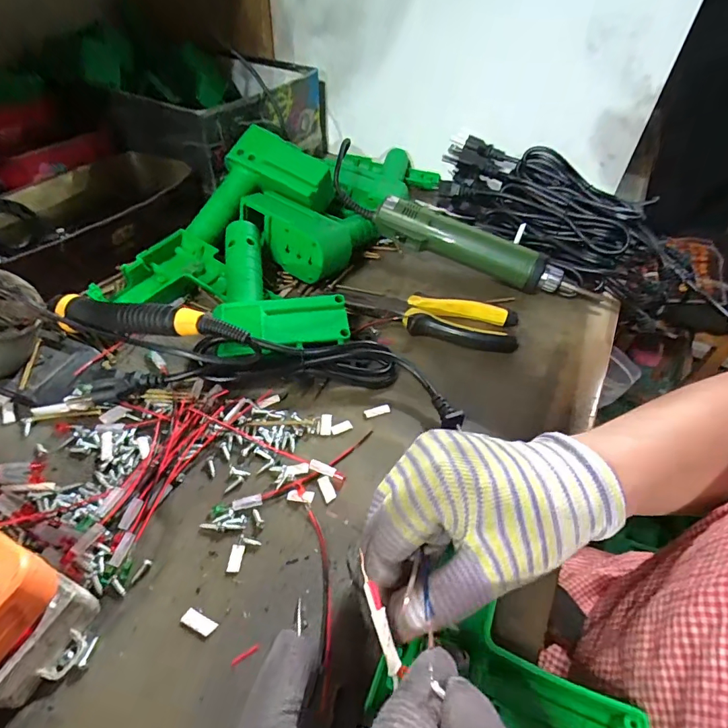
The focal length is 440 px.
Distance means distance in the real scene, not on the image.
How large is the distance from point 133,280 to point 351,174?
0.898ft

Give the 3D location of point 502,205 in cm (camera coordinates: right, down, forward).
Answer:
(16.8, -19.2, 53.4)

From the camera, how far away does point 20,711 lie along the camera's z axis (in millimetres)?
212

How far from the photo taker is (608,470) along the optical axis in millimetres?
220

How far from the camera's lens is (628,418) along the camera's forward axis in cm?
27.4

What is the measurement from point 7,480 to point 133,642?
142 millimetres

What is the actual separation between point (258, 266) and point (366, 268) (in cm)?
13.1

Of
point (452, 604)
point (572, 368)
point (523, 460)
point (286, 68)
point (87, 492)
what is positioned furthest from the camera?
point (286, 68)

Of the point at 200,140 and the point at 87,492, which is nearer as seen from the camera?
the point at 87,492

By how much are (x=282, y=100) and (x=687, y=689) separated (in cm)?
62.4

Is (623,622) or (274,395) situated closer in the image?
(623,622)

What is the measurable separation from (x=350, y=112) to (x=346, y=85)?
0.059 meters

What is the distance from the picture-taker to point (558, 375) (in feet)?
1.250

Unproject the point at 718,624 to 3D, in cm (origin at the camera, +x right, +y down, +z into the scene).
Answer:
(15.1, 11.1, 18.8)

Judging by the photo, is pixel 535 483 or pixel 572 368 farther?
pixel 572 368

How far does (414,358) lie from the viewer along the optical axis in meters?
0.400

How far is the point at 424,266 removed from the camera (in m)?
0.492

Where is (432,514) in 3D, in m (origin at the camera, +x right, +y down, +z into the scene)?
(0.030, 0.066, 0.194)

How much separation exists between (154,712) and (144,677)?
0.017 m

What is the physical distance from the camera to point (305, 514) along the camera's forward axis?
287 mm

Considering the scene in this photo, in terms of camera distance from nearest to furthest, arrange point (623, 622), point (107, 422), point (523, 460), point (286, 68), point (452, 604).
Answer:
1. point (452, 604)
2. point (523, 460)
3. point (623, 622)
4. point (107, 422)
5. point (286, 68)

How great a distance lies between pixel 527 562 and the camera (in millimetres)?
195

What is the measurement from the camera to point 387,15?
453mm
